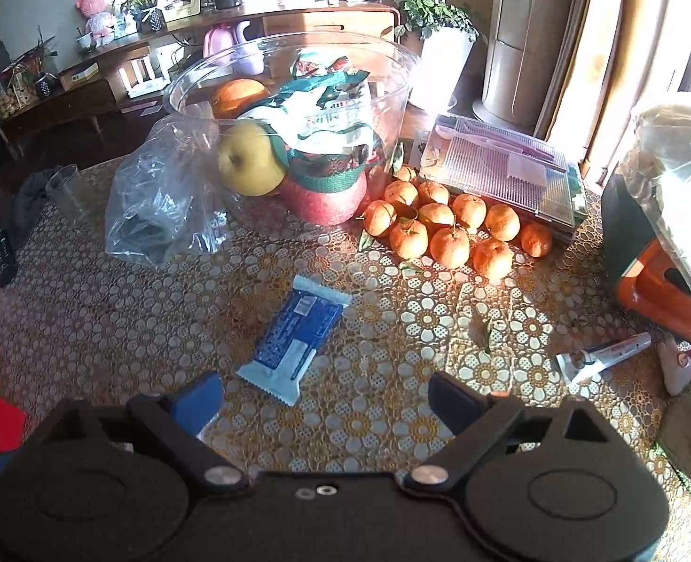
> Depth reading at the point at <600, 302>?
A: 288 mm
B: 591 mm
C: 413 mm
A
> farther from camera: the point at <192, 244> or the point at <512, 24>?
A: the point at <192, 244>
B: the point at <512, 24>
B
> From the camera's point of view, which is nearer: the point at <467, 129> or the point at <619, 317>?
A: the point at <619, 317>
B: the point at <467, 129>
A
